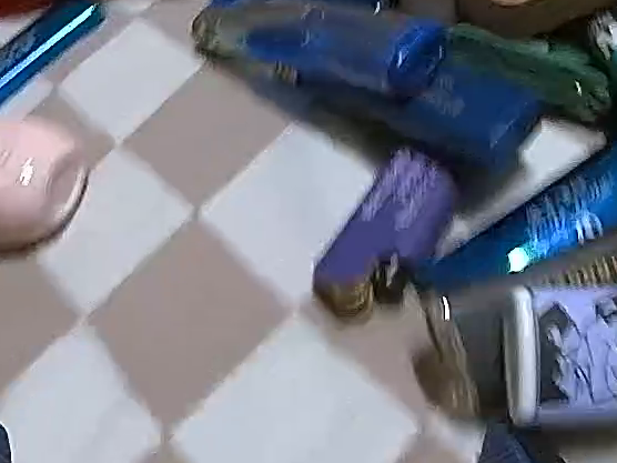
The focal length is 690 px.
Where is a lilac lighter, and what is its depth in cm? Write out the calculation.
Pixel: (396, 229)
Opposite edges: (335, 314), (440, 167)
Size in the image = sqrt((440 - 335)^2 + (314 - 167)^2) = 181 px
Real size ≈ 3.9 cm
Distance = focal length * real size / size in the image = 690 * 3.9 / 181 = 14.9 cm
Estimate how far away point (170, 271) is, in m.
0.161
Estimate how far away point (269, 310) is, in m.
0.148
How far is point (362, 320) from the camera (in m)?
0.140
